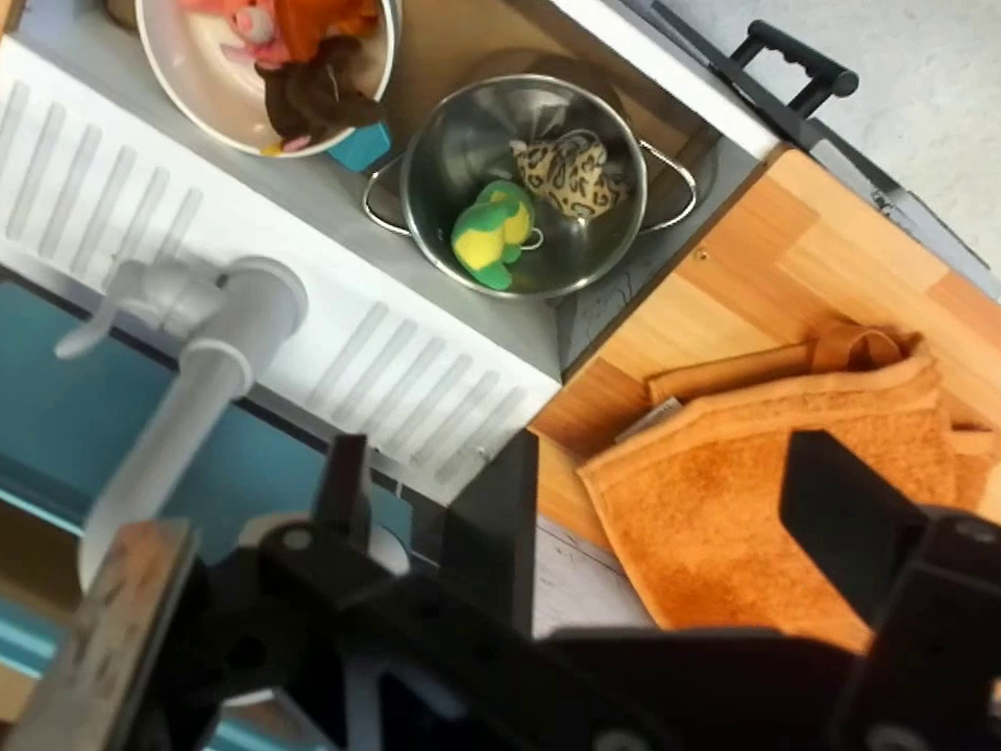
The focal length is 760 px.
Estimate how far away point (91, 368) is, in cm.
34.5
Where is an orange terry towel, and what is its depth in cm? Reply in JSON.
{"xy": [685, 481], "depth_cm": 43.4}
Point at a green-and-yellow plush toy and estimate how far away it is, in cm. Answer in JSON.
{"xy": [494, 225], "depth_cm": 42.7}
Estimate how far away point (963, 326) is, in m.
0.390
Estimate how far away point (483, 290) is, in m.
0.442
